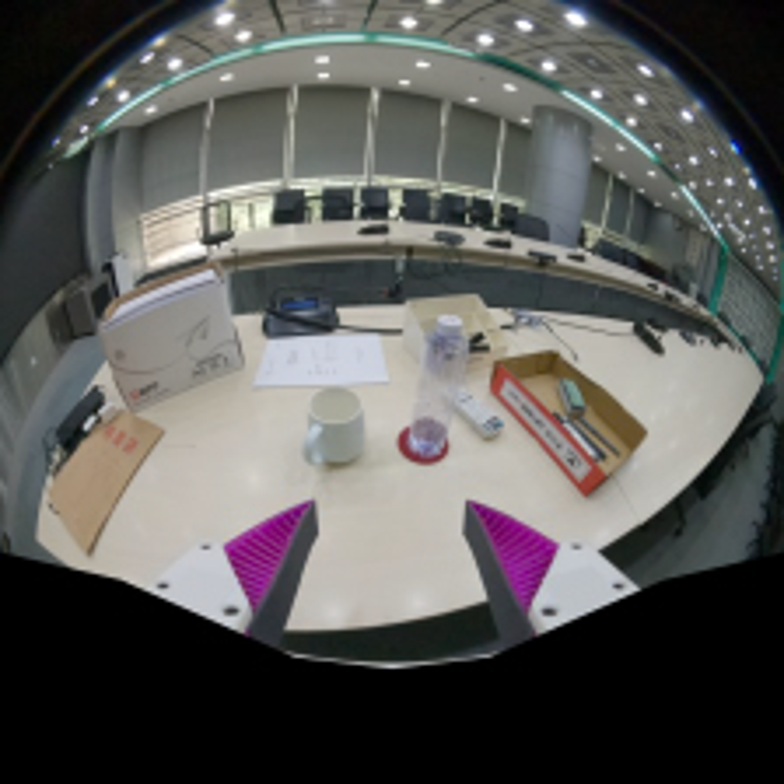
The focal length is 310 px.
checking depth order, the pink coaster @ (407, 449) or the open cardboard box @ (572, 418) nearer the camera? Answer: The pink coaster is closest.
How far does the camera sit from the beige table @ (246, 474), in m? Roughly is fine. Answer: Estimated at 0.44 meters.
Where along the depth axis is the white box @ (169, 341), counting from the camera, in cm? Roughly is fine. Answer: About 50 centimeters from the camera.
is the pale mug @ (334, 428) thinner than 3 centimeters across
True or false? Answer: False
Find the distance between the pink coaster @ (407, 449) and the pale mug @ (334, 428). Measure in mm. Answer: Around 149 millimeters, point to point.
